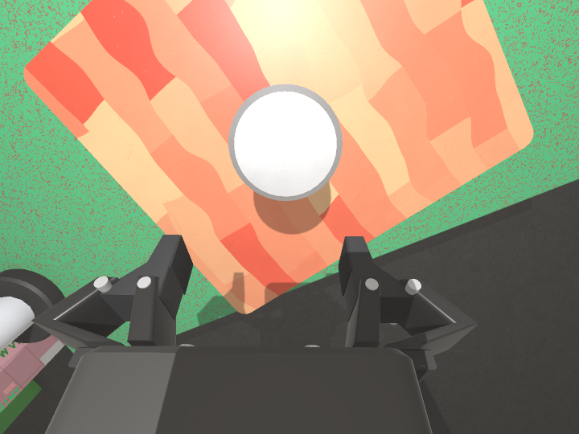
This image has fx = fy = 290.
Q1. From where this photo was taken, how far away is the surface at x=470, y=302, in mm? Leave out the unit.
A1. 1186

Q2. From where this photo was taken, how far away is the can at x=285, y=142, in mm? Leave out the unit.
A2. 162

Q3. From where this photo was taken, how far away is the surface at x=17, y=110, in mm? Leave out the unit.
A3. 269

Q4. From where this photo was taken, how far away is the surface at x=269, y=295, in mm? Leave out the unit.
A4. 341

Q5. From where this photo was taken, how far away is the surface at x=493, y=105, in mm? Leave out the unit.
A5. 271

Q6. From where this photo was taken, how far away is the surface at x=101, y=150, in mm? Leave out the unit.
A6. 282

